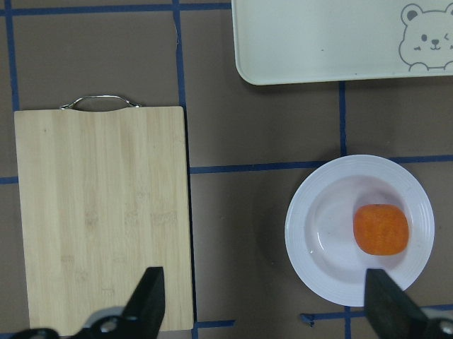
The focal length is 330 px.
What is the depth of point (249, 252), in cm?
50.9
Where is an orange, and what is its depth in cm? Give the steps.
Position in the image: (381, 229)
Opposite edges: (381, 204), (381, 255)
Size in the image = 255 − 204 = 51 px
Actual size ≈ 7.0 cm
Depth = focal length × actual size / size in the image = 330 × 7.0 / 51 = 45.3 cm
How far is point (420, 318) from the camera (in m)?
0.111
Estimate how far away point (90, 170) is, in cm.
47.9
